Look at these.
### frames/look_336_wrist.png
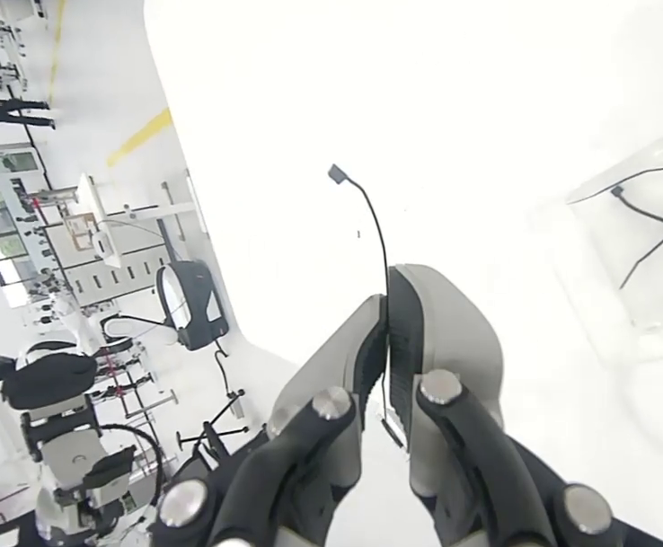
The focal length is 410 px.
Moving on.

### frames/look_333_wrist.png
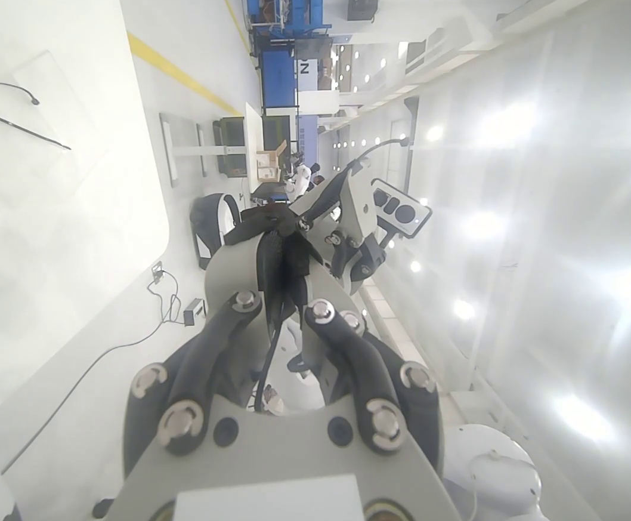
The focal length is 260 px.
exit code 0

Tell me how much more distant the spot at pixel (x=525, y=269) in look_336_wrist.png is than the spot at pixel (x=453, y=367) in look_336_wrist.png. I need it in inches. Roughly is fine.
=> 6 inches
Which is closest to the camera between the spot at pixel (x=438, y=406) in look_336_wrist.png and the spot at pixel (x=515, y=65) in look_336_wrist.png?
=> the spot at pixel (x=438, y=406) in look_336_wrist.png
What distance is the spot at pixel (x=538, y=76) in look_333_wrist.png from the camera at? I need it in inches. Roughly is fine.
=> 143 inches
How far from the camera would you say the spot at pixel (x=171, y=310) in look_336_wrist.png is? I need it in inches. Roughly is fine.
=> 129 inches
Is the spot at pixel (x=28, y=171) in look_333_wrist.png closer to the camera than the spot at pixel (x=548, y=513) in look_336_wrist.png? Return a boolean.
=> false
